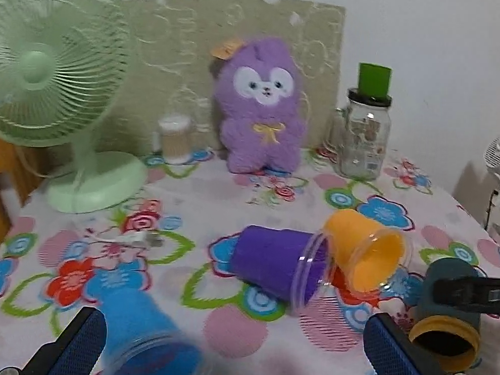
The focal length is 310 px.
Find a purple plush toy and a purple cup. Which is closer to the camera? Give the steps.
Purple plush toy: at (263, 105), depth ≈ 43.4 cm
Purple cup: at (276, 261), depth ≈ 24.7 cm
Compare the depths: 24.7 < 43.4
Closer: purple cup
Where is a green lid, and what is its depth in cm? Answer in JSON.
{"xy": [375, 81], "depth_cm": 39.2}
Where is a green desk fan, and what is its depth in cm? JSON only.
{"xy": [48, 71], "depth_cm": 25.1}
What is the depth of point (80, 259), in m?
0.323
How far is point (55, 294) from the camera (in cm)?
27.8
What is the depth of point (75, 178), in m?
0.430
